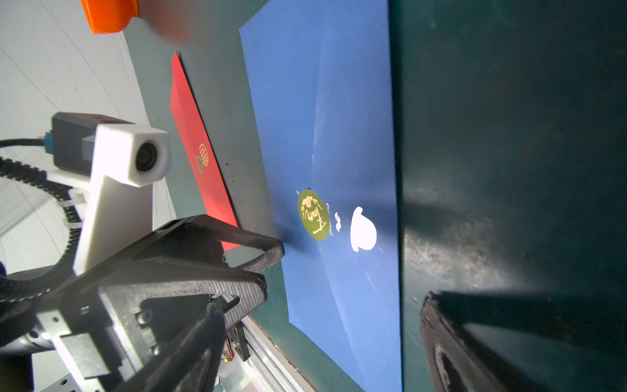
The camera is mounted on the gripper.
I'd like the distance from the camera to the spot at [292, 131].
13.4 cm

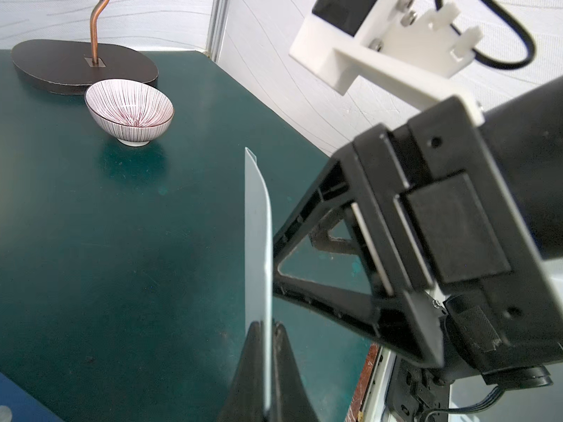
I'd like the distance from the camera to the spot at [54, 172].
27.5 cm

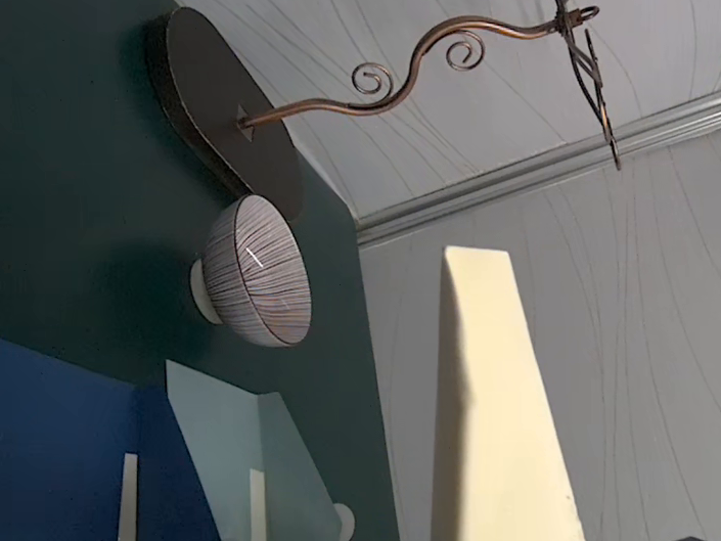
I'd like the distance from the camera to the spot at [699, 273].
79.1 cm

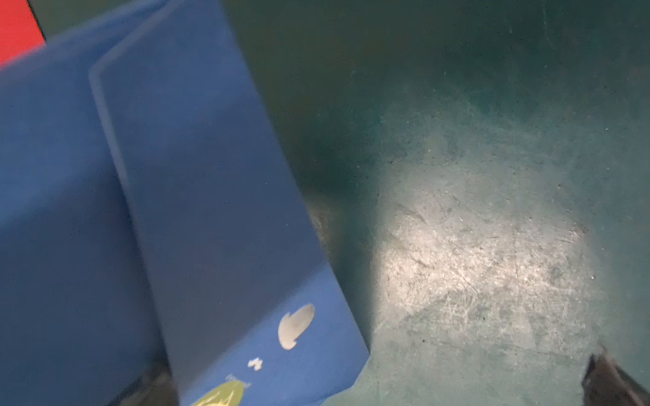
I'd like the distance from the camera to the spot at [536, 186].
18.9 cm

